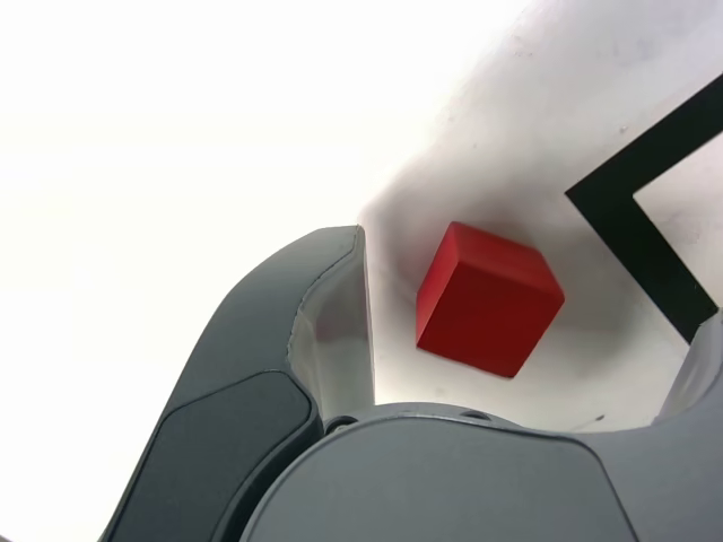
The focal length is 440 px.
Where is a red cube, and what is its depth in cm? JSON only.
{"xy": [490, 296], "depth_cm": 15.2}
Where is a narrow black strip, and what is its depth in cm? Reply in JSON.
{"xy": [601, 197], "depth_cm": 17.1}
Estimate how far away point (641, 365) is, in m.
0.203
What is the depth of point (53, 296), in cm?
22.7
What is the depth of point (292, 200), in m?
0.187
